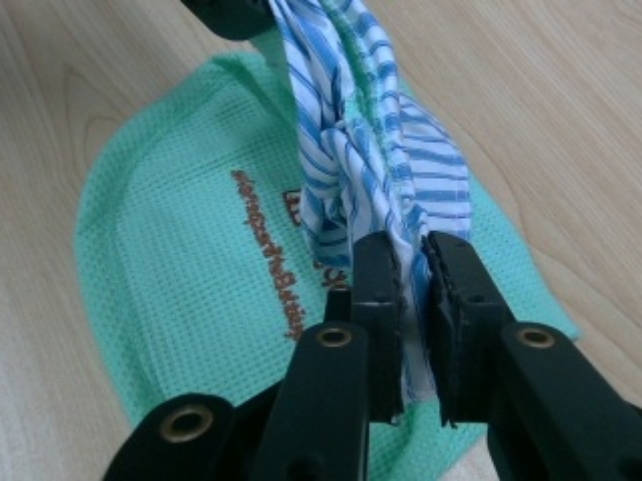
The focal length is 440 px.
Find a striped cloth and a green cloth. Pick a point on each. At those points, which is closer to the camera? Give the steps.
Striped cloth: pixel (384, 163), depth ≈ 9.3 cm
Green cloth: pixel (187, 315), depth ≈ 15.2 cm
Comparison: 9.3 < 15.2
Closer: striped cloth
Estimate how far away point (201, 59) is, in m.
0.201
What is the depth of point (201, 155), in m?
0.177
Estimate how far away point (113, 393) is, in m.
0.142
